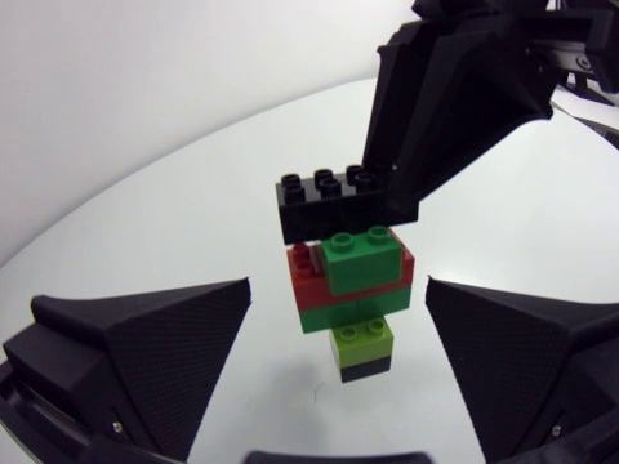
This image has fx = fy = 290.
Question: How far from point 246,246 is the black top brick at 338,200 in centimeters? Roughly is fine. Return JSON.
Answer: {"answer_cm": 26}

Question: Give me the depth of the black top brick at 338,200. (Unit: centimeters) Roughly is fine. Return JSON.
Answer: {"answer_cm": 12}

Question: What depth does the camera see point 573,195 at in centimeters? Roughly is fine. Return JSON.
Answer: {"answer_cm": 36}

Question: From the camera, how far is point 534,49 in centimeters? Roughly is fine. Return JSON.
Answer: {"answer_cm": 7}

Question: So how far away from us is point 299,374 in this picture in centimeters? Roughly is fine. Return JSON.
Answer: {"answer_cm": 24}

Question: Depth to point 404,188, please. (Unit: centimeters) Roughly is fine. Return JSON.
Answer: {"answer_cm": 11}

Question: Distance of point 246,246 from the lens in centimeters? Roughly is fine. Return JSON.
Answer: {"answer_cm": 36}

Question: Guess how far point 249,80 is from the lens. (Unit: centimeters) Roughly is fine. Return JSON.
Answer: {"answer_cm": 62}

